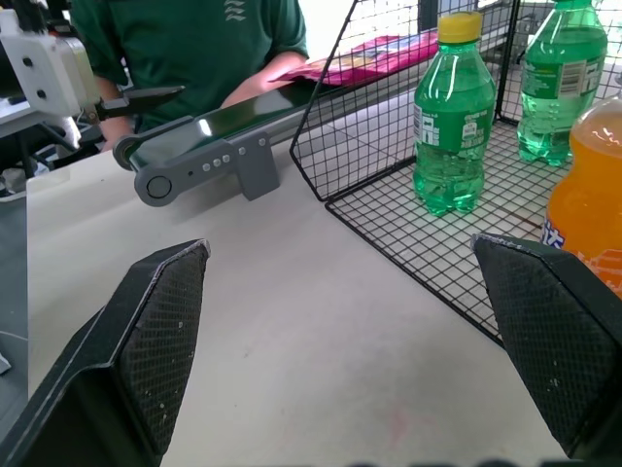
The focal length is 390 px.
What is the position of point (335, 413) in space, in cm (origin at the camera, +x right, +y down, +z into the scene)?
(1.8, 10.6, 22.4)

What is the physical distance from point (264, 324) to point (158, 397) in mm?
223

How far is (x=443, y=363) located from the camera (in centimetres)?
23.8

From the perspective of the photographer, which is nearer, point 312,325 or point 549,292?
point 549,292

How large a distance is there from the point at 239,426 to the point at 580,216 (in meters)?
0.226

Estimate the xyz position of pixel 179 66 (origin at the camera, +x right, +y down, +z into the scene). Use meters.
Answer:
(-0.263, -0.346, 0.792)

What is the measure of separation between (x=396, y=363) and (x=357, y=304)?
5.7 centimetres

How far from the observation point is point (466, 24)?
10.21 inches

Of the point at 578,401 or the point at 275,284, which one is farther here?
the point at 275,284

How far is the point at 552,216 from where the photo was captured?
0.221 metres

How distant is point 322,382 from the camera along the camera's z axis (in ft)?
0.793

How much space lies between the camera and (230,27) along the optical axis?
2.599 feet

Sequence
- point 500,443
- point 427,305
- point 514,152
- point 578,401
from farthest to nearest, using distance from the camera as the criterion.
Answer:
1. point 514,152
2. point 427,305
3. point 500,443
4. point 578,401

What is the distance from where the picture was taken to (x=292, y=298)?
0.303 metres

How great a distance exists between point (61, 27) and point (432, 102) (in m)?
0.273

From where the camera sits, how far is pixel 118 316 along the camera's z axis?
0.064 m

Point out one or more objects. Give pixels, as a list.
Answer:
- green shirt (190, 39)

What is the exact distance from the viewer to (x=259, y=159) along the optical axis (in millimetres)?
404
